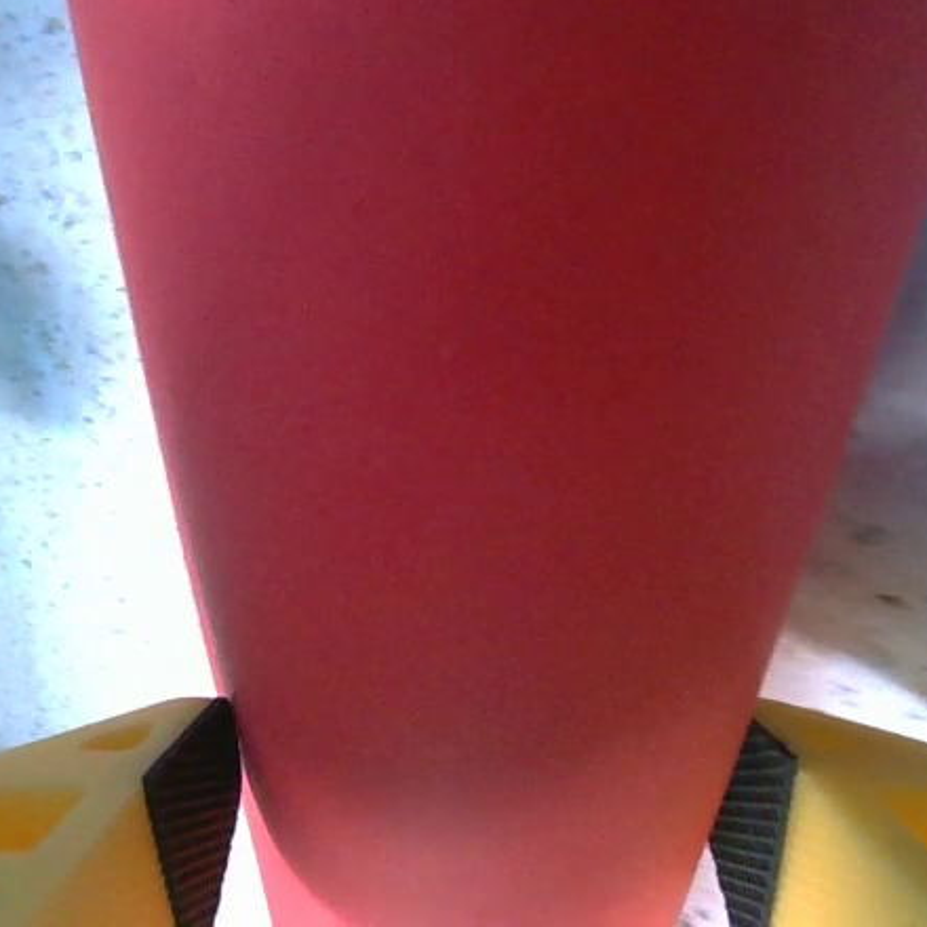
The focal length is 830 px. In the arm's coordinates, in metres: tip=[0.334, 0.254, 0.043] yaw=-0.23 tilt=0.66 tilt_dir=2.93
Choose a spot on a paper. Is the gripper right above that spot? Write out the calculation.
Paper: pixel (496, 336)
Where the gripper would land: (468, 736)
Gap right in the image ≈ 0.010 m
Gap up in the image ≈ 0.054 m
Image right, in the arm's axes = (cos(yaw), sin(yaw)) = (cos(-0.23), sin(-0.23)) = (0.974, -0.228)
Image up, in the arm's axes = (-sin(yaw), cos(yaw)) = (0.228, 0.974)
Move = gap right × image right + gap up × image up = 0.010 × (0.974, -0.228) + 0.054 × (0.228, 0.974) = (0.022, 0.050) m
Goal = tip + move = (0.334, 0.254) + (0.022, 0.050) = (0.356, 0.304) m
Length of the move = √(0.022² + 0.050²) = 0.055 m
Lined up (within 0.02 m)? 0.055 ≥ 0.02, so no
